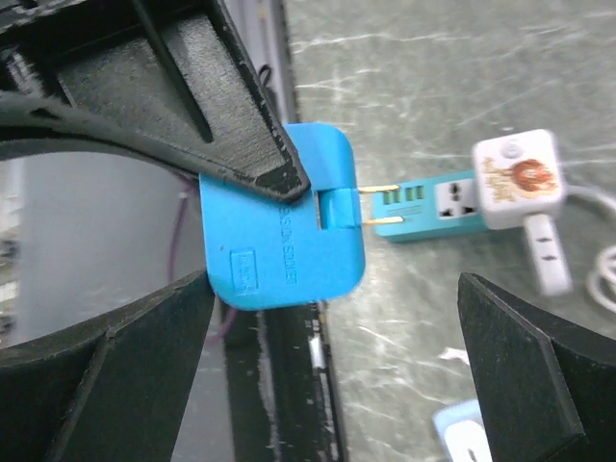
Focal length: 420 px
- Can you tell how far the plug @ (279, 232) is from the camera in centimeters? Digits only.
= 15
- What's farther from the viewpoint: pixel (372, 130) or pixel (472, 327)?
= pixel (372, 130)
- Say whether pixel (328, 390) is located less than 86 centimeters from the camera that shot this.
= Yes
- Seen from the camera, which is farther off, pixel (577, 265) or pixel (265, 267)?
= pixel (577, 265)
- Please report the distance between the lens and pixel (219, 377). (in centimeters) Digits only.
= 47
